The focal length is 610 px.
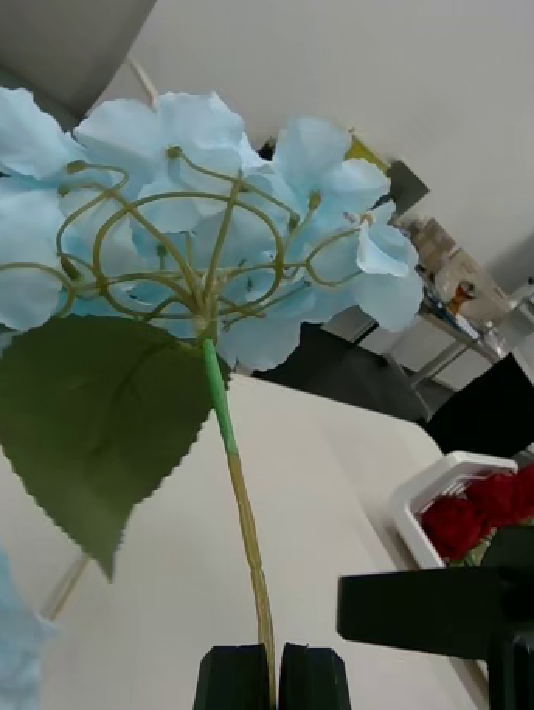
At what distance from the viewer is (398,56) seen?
7.256 ft

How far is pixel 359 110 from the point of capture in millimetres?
2321

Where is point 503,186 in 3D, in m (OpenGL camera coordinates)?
(1.182, 0.843, -3.021)

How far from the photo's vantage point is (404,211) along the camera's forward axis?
104.61 inches

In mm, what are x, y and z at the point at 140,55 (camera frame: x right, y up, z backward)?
(-378, 899, -1824)

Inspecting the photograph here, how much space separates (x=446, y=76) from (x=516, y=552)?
2537 millimetres

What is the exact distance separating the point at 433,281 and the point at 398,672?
2.372 meters

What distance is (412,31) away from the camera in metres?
2.160

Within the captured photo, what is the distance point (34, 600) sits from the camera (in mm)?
334

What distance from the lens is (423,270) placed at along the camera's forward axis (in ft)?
9.054

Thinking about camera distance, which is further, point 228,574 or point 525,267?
point 525,267

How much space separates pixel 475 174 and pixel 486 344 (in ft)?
2.669

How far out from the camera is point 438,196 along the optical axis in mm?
2871

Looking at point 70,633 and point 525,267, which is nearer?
point 70,633

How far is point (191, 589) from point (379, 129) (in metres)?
2.322

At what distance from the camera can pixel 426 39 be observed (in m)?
2.206

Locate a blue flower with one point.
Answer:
(169, 239)

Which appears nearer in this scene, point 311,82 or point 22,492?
point 22,492
